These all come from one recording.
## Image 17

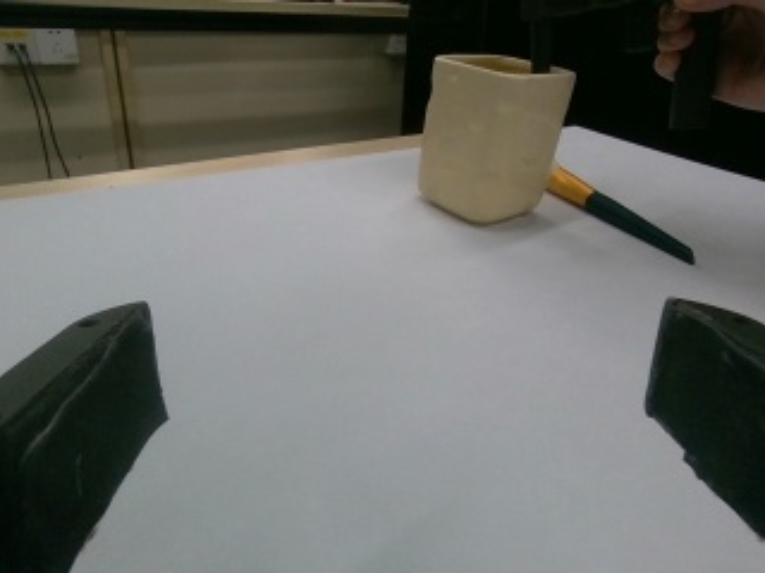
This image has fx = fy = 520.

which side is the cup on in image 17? Right.
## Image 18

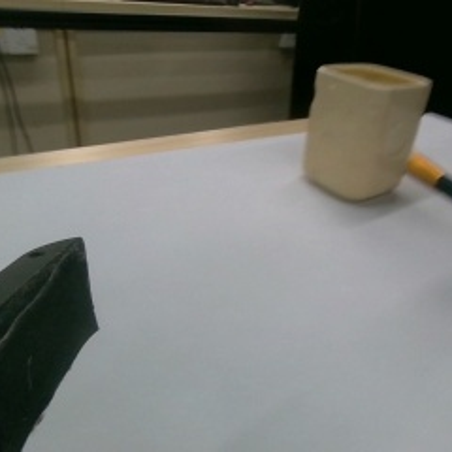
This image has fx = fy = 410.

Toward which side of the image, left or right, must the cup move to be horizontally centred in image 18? Left.
